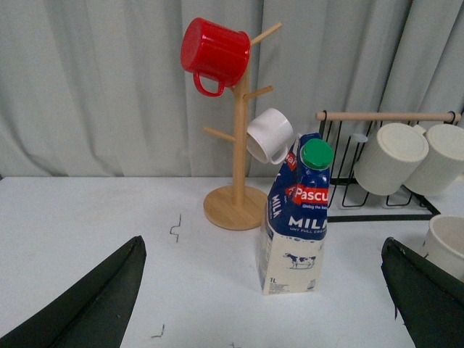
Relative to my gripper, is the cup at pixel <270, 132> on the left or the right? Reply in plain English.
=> Right for the cup at pixel <270, 132>.
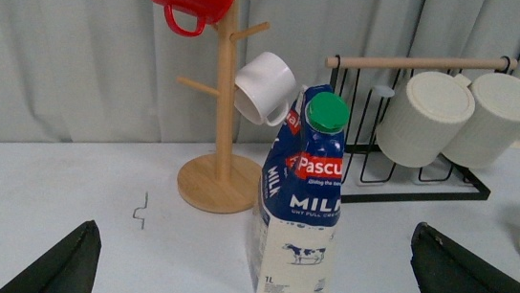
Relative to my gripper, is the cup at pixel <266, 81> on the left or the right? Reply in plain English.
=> Right for the cup at pixel <266, 81>.
